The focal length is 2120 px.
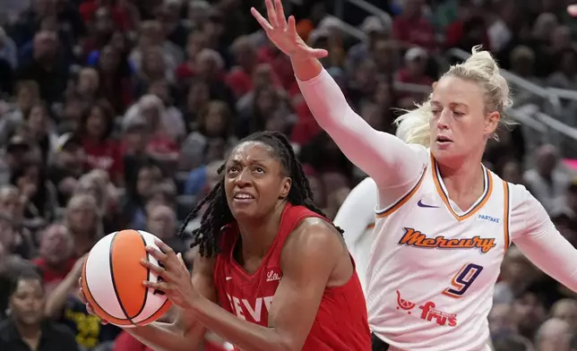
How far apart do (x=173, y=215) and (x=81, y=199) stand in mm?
785

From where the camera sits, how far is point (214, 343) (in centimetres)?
1147

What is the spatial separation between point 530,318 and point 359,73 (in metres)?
7.04

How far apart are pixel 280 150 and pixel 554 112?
529 inches

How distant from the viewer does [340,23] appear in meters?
23.2

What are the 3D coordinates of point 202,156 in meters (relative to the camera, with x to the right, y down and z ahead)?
(-0.73, -0.16, 17.98)

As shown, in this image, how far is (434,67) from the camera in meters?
21.6

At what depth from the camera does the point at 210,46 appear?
2108 centimetres

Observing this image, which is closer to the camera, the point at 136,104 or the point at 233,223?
the point at 233,223

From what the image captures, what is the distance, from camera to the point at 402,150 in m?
7.26

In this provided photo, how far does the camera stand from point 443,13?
2455cm

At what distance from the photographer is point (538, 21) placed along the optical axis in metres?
23.0

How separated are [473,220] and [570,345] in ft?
18.7

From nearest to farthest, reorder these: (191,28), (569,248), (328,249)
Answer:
(328,249)
(569,248)
(191,28)

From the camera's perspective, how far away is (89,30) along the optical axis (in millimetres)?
20984

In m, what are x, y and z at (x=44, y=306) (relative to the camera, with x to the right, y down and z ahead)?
(-1.40, 0.75, 12.12)

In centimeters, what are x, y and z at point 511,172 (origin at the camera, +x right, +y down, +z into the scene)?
(183, -3, 1744)

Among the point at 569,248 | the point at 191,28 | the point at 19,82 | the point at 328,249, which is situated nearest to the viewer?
the point at 328,249

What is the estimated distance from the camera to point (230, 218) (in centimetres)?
759

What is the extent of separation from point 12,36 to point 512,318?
8193 millimetres

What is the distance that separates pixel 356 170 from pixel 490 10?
20.8ft

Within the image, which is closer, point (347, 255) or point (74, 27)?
point (347, 255)

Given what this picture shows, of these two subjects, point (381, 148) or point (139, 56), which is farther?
point (139, 56)
